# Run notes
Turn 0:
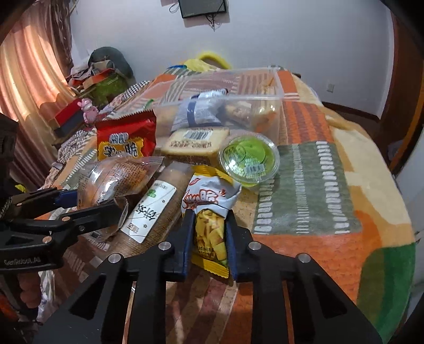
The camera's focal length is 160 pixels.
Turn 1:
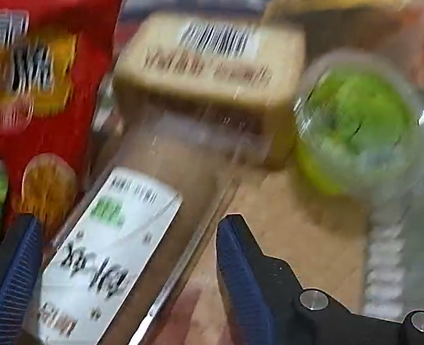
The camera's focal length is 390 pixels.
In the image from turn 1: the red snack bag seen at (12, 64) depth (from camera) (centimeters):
11
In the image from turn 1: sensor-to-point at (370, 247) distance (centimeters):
13
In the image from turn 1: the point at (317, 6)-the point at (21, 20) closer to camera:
point at (21, 20)
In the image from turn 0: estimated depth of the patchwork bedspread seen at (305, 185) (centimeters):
14
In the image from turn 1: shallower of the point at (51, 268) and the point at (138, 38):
point at (51, 268)
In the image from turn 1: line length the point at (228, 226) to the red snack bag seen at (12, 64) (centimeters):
9
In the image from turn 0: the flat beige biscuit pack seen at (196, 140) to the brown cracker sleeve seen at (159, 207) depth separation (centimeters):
4
